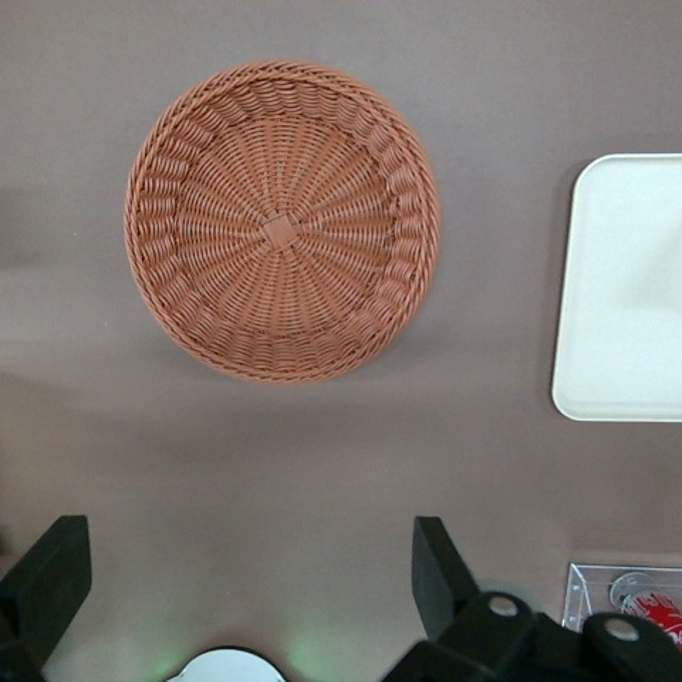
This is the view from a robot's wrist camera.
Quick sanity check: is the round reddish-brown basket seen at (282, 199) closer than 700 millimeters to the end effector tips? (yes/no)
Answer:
Yes.
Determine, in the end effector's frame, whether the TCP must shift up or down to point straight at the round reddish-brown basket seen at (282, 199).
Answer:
Up.
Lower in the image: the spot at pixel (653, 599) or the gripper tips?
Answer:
The spot at pixel (653, 599).
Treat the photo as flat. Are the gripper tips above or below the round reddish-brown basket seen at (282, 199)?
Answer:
Below.
